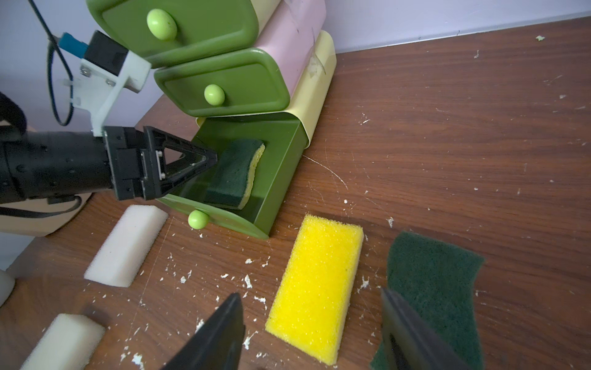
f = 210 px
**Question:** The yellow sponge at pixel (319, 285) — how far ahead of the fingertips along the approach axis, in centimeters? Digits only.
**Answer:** 8.2

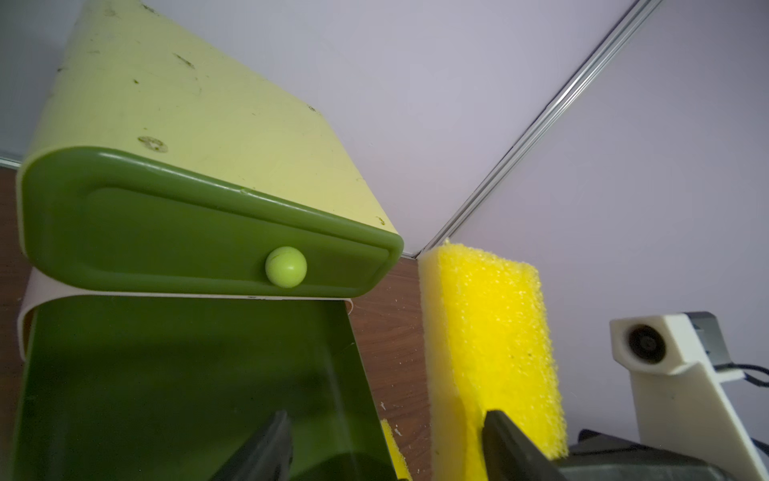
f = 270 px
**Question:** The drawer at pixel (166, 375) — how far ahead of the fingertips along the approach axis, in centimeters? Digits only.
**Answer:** 10.1

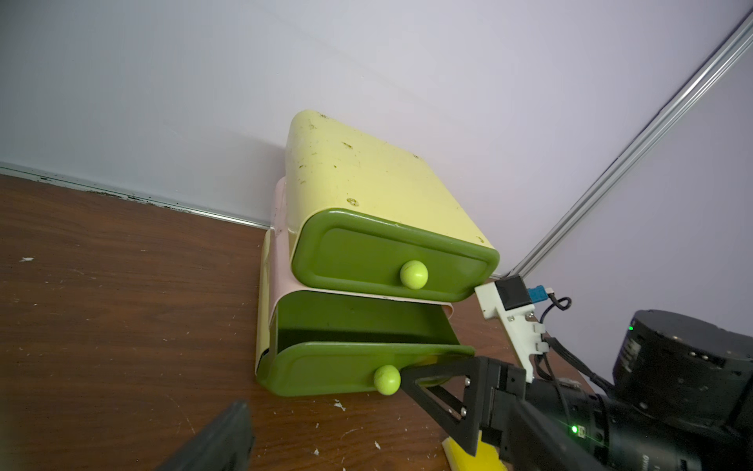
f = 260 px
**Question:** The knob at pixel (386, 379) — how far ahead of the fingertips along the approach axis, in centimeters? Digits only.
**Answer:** 10.4

